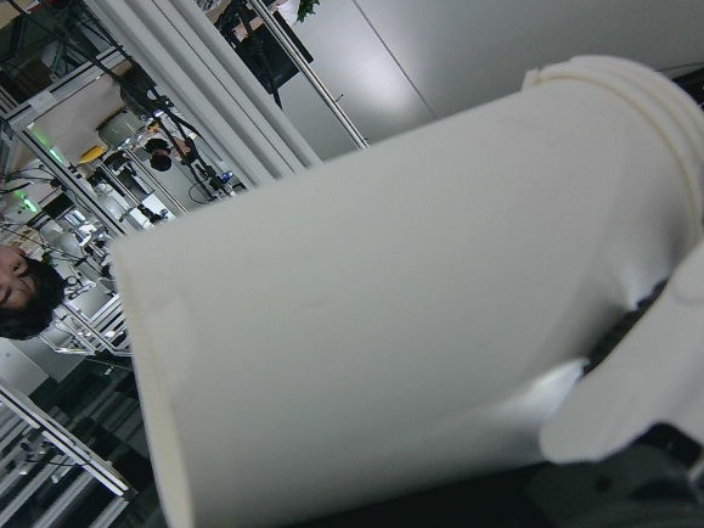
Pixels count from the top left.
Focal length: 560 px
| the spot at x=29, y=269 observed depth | 134.4 centimeters |
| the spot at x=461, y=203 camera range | 11.0 centimeters |
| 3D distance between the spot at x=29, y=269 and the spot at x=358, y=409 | 145.9 centimeters |
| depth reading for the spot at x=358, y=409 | 10.0 centimeters |
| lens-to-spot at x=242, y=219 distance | 11.5 centimeters |
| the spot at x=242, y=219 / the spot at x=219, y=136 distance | 37.1 centimeters |
